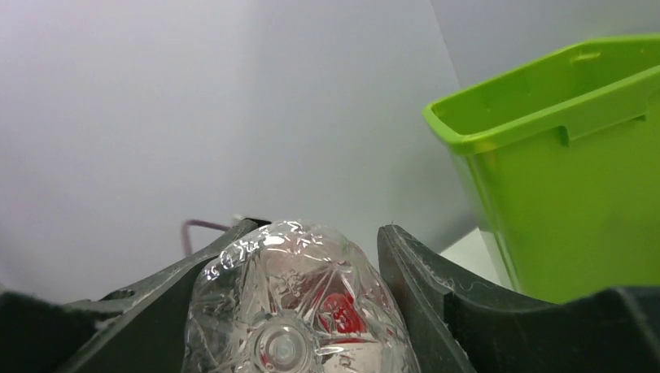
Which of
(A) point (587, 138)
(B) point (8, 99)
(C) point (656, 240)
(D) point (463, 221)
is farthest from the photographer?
(D) point (463, 221)

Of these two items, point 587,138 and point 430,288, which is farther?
point 587,138

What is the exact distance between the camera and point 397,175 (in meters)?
0.85

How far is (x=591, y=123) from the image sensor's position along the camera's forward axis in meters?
0.37

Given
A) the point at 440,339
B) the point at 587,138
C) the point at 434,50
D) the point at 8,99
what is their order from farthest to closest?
1. the point at 434,50
2. the point at 8,99
3. the point at 587,138
4. the point at 440,339

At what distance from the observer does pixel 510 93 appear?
0.62 metres

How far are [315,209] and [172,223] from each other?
0.29 metres

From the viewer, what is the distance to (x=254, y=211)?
74.2cm

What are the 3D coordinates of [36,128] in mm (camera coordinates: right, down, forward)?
(-501, -98, 592)

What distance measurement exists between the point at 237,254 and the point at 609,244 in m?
0.50

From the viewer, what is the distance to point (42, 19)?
1.896ft

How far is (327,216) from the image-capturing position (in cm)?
80.4

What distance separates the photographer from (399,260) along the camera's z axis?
0.11m

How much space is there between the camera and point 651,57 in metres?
0.45

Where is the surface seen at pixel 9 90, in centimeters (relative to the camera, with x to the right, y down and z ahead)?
(-53.1, -15.9, 57.5)

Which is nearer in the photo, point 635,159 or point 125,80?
point 635,159

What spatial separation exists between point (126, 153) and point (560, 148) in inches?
26.61

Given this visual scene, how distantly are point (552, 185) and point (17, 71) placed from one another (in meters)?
0.82

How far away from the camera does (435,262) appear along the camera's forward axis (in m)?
0.10

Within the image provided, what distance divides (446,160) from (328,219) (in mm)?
345

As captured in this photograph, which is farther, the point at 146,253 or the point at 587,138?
the point at 146,253

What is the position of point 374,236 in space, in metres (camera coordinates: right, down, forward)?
(0.108, 0.120, 0.858)

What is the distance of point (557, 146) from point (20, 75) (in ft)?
2.63
